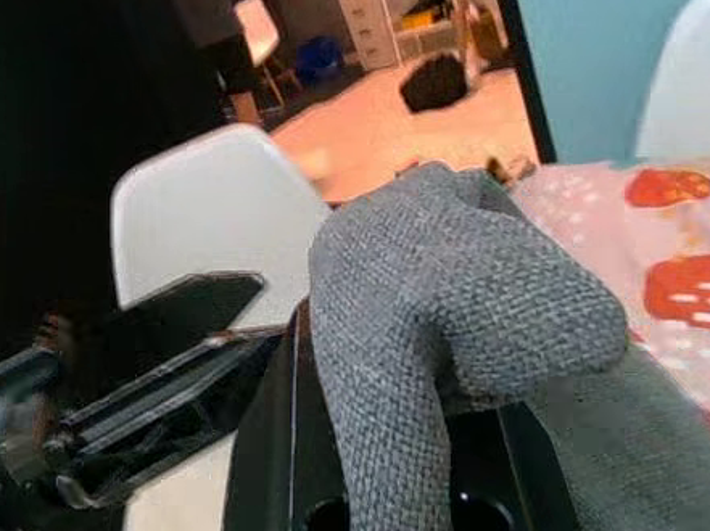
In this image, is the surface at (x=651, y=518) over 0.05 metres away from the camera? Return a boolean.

True

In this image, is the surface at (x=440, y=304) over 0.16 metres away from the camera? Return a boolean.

False

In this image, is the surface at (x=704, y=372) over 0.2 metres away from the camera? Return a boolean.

True

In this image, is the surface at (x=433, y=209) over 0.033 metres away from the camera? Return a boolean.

True

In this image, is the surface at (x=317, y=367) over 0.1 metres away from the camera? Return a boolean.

False

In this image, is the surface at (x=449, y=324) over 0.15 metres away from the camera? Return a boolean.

False

